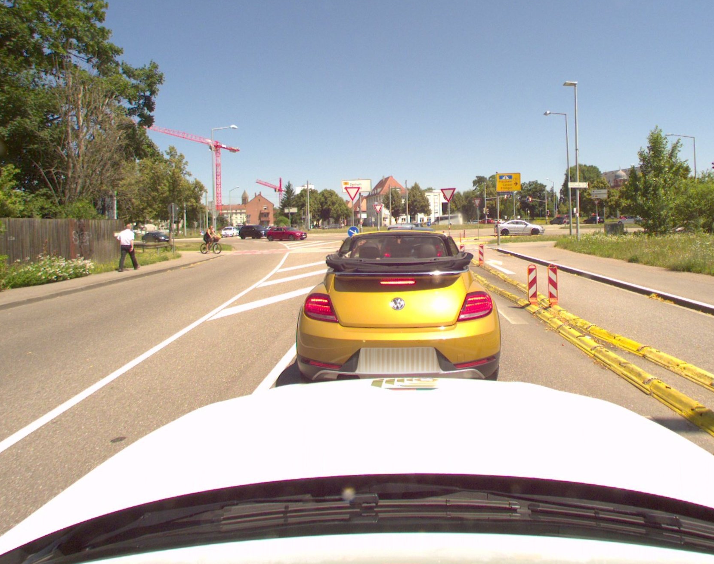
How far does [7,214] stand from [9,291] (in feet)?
10.8

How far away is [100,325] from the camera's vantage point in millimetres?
7750

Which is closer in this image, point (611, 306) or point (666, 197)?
point (611, 306)

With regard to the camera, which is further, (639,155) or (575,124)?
(639,155)

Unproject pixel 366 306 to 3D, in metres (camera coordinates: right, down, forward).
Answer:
(0.11, 0.18, 3.53)

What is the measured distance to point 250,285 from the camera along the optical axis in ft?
38.0

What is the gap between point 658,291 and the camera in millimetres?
7660

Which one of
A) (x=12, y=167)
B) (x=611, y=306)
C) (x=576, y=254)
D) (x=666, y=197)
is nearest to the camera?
(x=611, y=306)

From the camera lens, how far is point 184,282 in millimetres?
13380

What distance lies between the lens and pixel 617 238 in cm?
1835

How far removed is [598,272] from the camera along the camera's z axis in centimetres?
1058

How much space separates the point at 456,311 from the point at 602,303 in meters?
5.40

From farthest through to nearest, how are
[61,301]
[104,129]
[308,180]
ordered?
[308,180], [104,129], [61,301]

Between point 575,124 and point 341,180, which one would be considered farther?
point 341,180

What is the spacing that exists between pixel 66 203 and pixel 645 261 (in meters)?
21.2

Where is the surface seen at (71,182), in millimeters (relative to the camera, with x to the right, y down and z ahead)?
(-11223, -4037, 17527)

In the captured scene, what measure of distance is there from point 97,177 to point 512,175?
21320 millimetres

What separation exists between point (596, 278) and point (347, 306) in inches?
360

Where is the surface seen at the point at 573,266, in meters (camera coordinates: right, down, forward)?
(6.61, -0.47, 12.12)

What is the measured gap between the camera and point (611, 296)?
7.99 metres

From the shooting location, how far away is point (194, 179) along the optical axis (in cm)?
3651

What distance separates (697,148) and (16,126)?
5478 centimetres

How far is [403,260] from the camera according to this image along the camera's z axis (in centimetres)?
382
